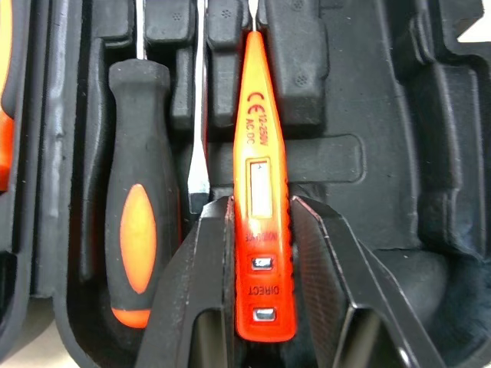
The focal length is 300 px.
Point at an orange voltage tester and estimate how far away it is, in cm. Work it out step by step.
Location: (261, 192)
Opposite edges: (248, 35), (267, 341)
Apparent span = √((267 - 248)² + (341 - 35)²) = 307 px
Real span ≈ 10.4 cm
Distance from the camera = focal length × real span / apparent span = 300 × 10.4 / 307 = 10.2 cm
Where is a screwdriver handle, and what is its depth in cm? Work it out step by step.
Location: (138, 229)
Opposite edges: (141, 60), (141, 327)
Apparent span = 327 - 60 = 267 px
Real span ≈ 8.5 cm
Distance from the camera = focal length × real span / apparent span = 300 × 8.5 / 267 = 9.6 cm
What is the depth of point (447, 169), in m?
0.103
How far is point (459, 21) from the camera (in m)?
0.103
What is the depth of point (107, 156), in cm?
10.6
